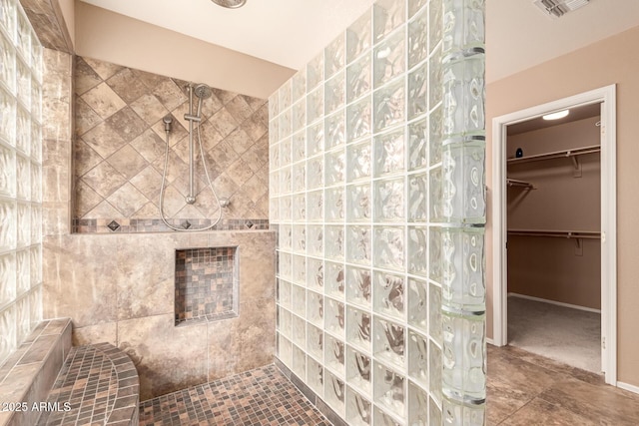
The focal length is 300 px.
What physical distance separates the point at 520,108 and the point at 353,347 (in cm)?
228

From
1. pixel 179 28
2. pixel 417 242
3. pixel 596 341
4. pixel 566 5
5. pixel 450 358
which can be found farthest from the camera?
pixel 596 341

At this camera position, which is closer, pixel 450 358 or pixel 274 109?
pixel 450 358

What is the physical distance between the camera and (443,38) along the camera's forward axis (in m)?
0.81

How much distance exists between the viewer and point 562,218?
12.0ft

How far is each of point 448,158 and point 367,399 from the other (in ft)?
3.57

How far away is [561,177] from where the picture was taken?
12.0 ft

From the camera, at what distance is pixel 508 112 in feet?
8.04

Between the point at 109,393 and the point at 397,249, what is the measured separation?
1.31m

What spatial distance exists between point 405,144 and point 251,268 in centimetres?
143

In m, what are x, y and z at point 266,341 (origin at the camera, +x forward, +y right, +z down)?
(2.13, -0.38, 0.93)

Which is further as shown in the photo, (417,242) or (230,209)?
(230,209)

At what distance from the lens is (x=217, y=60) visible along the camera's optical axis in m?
2.20

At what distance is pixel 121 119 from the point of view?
186 centimetres

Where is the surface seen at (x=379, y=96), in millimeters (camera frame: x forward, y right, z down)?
(1242, 253, -489)

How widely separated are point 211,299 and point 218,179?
86 centimetres

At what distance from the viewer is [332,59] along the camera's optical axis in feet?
5.04

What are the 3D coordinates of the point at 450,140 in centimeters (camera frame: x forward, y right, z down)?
(79, 35, -19)

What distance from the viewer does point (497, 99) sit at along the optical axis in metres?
2.54

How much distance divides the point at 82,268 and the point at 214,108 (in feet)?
4.30

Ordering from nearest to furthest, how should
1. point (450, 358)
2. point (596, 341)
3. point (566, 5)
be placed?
point (450, 358) < point (566, 5) < point (596, 341)

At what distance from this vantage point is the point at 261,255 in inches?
83.8

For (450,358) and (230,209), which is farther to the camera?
(230,209)
